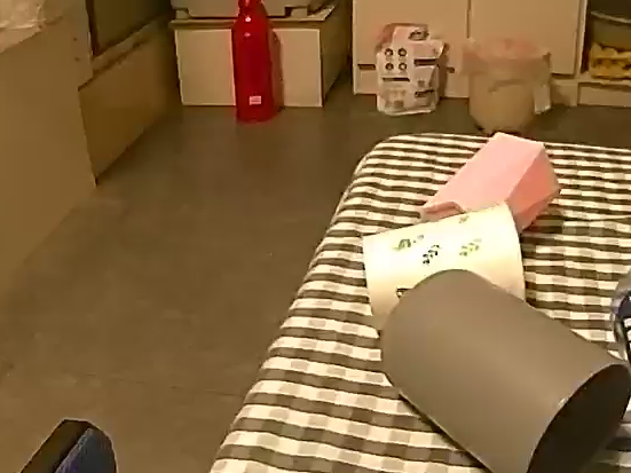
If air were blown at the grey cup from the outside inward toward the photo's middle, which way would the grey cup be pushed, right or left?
Left
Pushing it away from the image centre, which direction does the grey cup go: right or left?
Right
